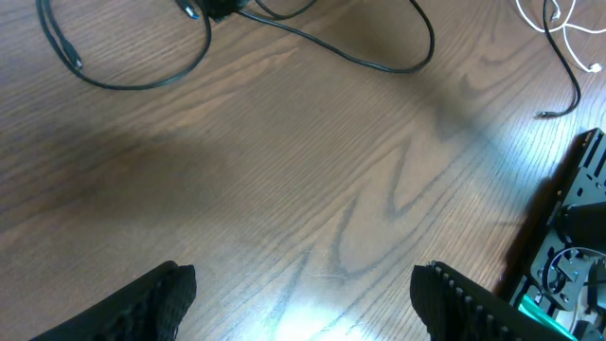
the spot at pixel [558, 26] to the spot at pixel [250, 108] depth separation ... 0.213 m
